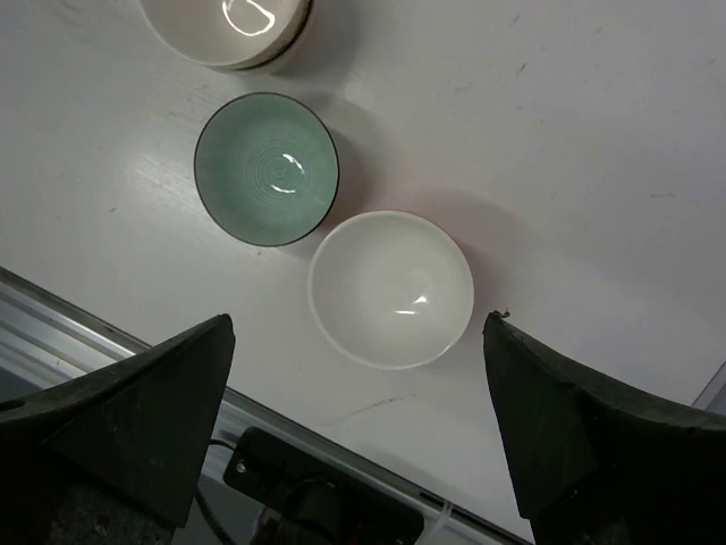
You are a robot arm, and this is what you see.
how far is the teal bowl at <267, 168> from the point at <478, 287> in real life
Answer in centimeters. Around 20.5 cm
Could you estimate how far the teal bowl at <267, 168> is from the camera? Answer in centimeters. Around 36.8 cm
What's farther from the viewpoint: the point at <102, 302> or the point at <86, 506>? The point at <102, 302>
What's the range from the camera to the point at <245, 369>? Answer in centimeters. Around 43.3 cm
